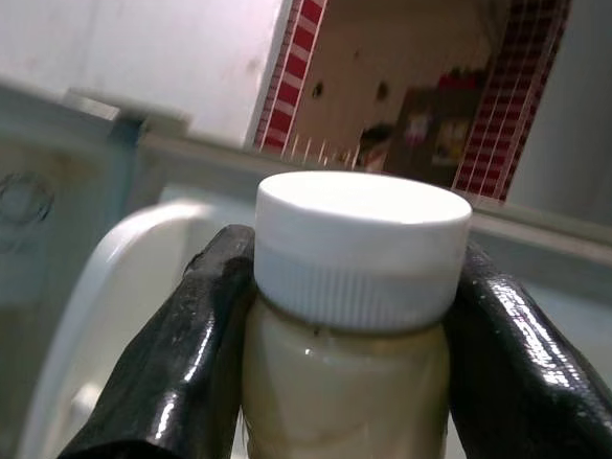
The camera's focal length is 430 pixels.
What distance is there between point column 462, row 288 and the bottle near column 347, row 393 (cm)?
2.6 cm
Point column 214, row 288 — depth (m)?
0.067 m
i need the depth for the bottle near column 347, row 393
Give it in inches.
2.5 in
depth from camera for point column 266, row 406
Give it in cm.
6.9 cm
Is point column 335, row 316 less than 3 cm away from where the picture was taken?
nope
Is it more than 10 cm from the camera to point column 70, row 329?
yep
